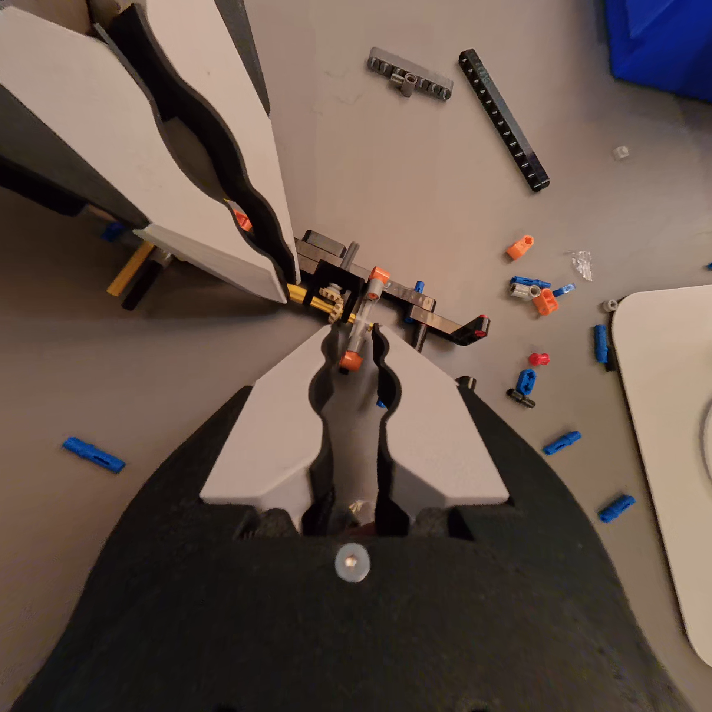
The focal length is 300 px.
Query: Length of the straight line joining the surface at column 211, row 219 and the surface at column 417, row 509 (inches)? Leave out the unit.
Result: 4.2
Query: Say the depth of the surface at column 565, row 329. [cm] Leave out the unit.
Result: 18.8
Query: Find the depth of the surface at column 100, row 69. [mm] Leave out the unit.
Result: 72
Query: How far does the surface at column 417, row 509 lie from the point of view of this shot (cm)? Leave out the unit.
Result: 7.1
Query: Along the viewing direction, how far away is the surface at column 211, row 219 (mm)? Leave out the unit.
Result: 100
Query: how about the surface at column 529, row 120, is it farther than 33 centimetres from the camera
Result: no
